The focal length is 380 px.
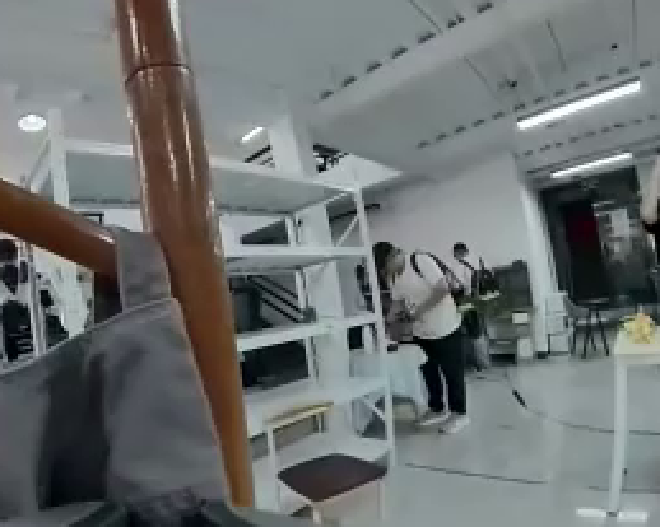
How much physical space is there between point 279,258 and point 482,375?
382.9cm

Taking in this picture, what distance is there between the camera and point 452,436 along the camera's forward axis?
9.939 ft

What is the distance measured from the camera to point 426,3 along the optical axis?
2.55m

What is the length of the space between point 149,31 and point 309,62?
3122 mm

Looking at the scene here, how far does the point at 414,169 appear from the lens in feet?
16.89

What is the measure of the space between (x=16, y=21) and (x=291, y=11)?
5.369 ft

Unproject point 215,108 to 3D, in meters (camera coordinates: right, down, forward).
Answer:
(-0.778, -1.177, 2.743)

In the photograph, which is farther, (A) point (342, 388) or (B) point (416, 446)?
(B) point (416, 446)

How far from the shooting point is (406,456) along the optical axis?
8.900 feet

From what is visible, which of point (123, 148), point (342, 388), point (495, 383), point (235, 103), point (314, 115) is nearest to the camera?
point (123, 148)

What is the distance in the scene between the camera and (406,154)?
4.96 metres

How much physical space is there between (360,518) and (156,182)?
2.24 metres

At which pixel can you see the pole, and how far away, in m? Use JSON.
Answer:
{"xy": [166, 108], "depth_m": 0.149}

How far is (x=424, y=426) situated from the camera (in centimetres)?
333.4

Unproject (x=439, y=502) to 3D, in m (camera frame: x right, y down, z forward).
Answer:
(0.690, 1.271, 2.014)

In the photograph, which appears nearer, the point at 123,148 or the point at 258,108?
the point at 123,148

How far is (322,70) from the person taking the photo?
3.09 m

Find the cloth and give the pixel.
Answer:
(82,413)

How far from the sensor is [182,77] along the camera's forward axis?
0.513ft
